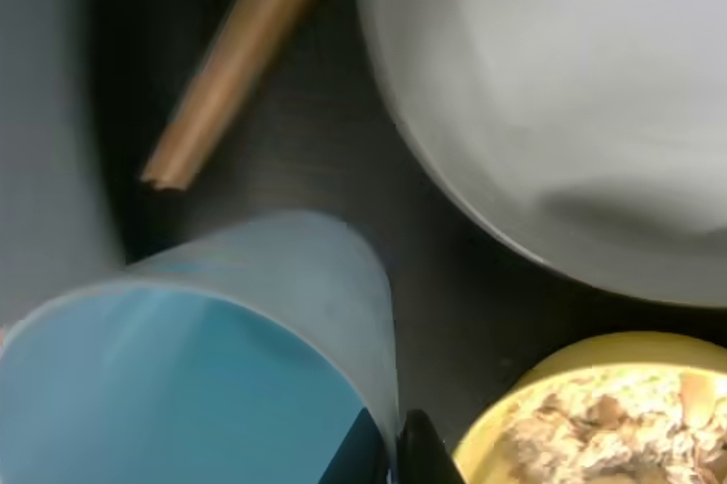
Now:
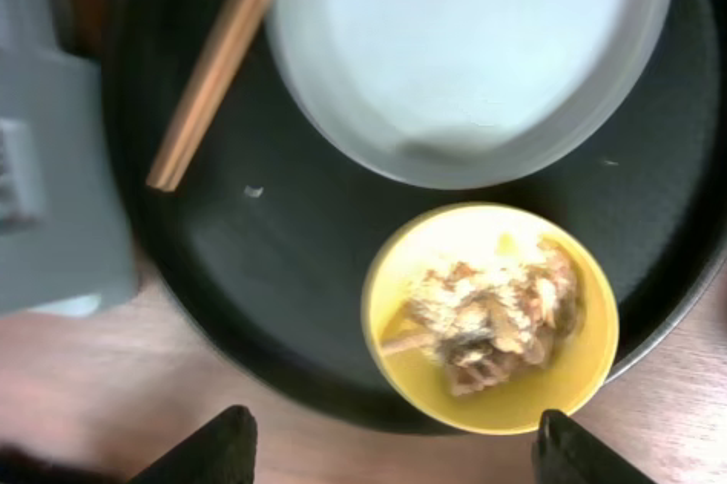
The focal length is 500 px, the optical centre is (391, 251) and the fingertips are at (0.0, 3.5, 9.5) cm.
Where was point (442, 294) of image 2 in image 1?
[566, 442]
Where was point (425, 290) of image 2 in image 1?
[540, 426]
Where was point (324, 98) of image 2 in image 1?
[427, 93]
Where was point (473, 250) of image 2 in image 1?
[631, 384]
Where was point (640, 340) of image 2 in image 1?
out of view
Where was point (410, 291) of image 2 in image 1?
[513, 420]
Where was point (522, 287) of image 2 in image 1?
[709, 463]
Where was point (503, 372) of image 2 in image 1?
out of view
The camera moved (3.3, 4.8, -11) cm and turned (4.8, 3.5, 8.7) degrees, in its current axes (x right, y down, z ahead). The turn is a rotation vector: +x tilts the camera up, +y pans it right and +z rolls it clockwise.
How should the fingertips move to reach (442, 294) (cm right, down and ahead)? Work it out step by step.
In image 1: (566, 442)
Lens distortion: small
Without the rotation = (566, 442) rotated by (-4.8, -3.5, -8.7) degrees = (568, 460)
Parallax in y = 460 − 294 = 166 px
Pixels from centre = 460 − 251 = 209 px
Depth = (focal length × move down − pixels from centre × move ahead) / parallax = (500 × 4.8 − 209 × (-11)) / 166 = (2400 − (-2299)) / 166 = 4699 / 166 = 28.3 cm
Right of the camera = (x − centre x) × depth / focal length = (442 − 391) × 28.3 / 500 = 2.9 cm
Down from the camera = (y − centre y) × depth / focal length = (294 − 251) × 28.3 / 500 = 2.4 cm
Offset = (right, down, depth) − fingertips = (2.9, 2.4, 28.3) − (0.0, 3.5, 9.5) = (2.9, -1.1, 18.8) cm
Would closing now pinch that exact spot? no
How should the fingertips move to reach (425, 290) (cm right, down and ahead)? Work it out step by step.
In image 1: (540, 426)
Lens distortion: small
Without the rotation = (540, 426) rotated by (-4.8, -3.5, -8.7) degrees = (540, 448)
Parallax in y = 448 − 290 = 158 px
Pixels from centre = 448 − 251 = 197 px
Depth = (focal length × move down − pixels from centre × move ahead) / parallax = (500 × 4.8 − 197 × (-11)) / 158 = (2400 − (-2167)) / 158 = 4567 / 158 = 28.9 cm
Right of the camera = (x − centre x) × depth / focal length = (425 − 391) × 28.9 / 500 = 2.0 cm
Down from the camera = (y − centre y) × depth / focal length = (290 − 251) × 28.9 / 500 = 2.3 cm
Offset = (right, down, depth) − fingertips = (2.0, 2.3, 28.9) − (0.0, 3.5, 9.5) = (2.0, -1.2, 19.4) cm
Would closing now pinch that exact spot? no
